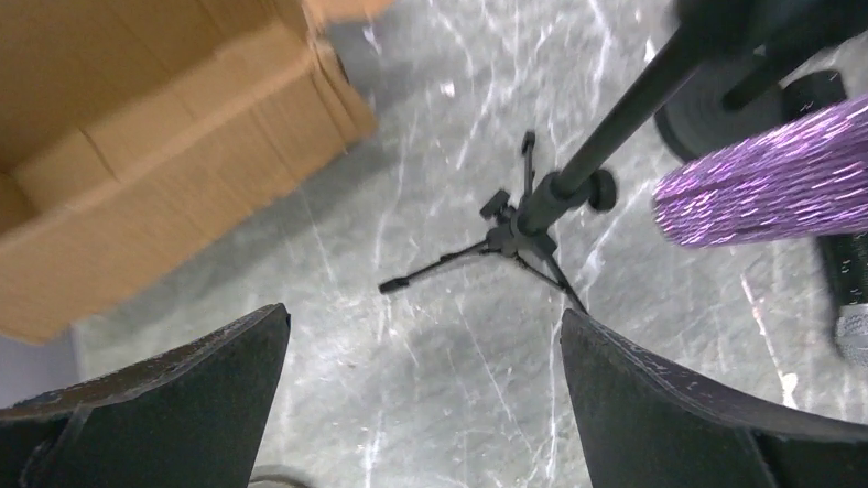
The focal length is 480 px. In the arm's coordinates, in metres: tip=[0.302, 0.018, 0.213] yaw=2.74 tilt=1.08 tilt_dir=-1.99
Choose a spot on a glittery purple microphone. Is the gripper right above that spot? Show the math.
Glittery purple microphone: at (812, 180)
Where the gripper would land: (425, 341)
Offset right in the image ≈ 0.115 m
Offset up in the image ≈ 0.040 m
Image right, in the arm's axes = (cos(yaw), sin(yaw)) = (cos(2.74), sin(2.74)) = (-0.920, 0.391)
Image up, in the arm's axes = (-sin(yaw), cos(yaw)) = (-0.391, -0.920)
Move = offset right × image right + offset up × image up = 0.115 × (-0.920, 0.391) + 0.040 × (-0.391, -0.920) = (-0.121, 0.008) m
Goal = tip + move = (0.302, 0.018) + (-0.121, 0.008) = (0.181, 0.026) m
Distance to move = √((-0.121)² + 0.008²) = 0.121 m
Lined up (within 0.02 m)? 0.121 ≥ 0.02, so no
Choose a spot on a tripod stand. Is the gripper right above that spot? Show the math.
Tripod stand: at (730, 23)
Where the gripper would land: (425, 341)
Offset right in the image ≈ 0.064 m
Offset up in the image ≈ 0.057 m
Image right, in the arm's axes = (cos(yaw), sin(yaw)) = (cos(2.74), sin(2.74)) = (-0.920, 0.391)
Image up, in the arm's axes = (-sin(yaw), cos(yaw)) = (-0.391, -0.920)
Move = offset right × image right + offset up × image up = 0.064 × (-0.920, 0.391) + 0.057 × (-0.391, -0.920) = (-0.081, -0.027) m
Goal = tip + move = (0.302, 0.018) + (-0.081, -0.027) = (0.221, -0.009) m
Distance to move = √((-0.081)² + (-0.027)²) = 0.085 m
Lined up (within 0.02 m)? 0.085 ≥ 0.02, so no
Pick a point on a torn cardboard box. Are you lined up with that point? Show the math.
Torn cardboard box: at (170, 102)
Where the gripper would land: (425, 341)
Offset right in the image ≈ -0.209 m
Offset up in the image ≈ 0.184 m
Image right, in the arm's axes = (cos(yaw), sin(yaw)) = (cos(2.74), sin(2.74)) = (-0.920, 0.391)
Image up, in the arm's axes = (-sin(yaw), cos(yaw)) = (-0.391, -0.920)
Move = offset right × image right + offset up × image up = -0.209 × (-0.920, 0.391) + 0.184 × (-0.391, -0.920) = (0.120, -0.251) m
Goal = tip + move = (0.302, 0.018) + (0.120, -0.251) = (0.422, -0.233) m
Distance to move = √(0.120² + (-0.251)²) = 0.278 m
Lined up (within 0.02 m)? 0.278 ≥ 0.02, so no
